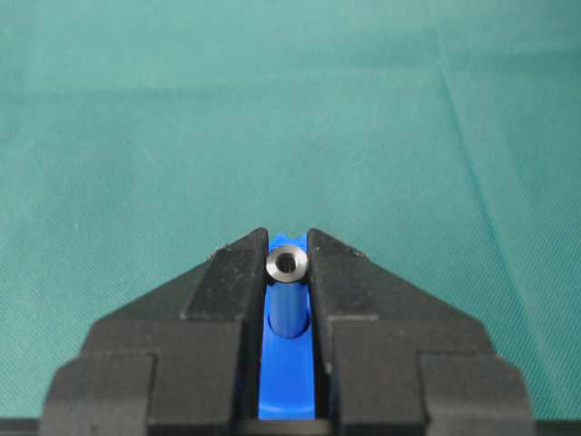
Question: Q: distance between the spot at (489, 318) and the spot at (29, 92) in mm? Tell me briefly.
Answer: Approximately 244 millimetres.

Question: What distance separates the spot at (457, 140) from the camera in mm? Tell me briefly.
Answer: Around 283 millimetres.

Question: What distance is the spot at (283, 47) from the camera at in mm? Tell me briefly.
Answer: About 314 millimetres.

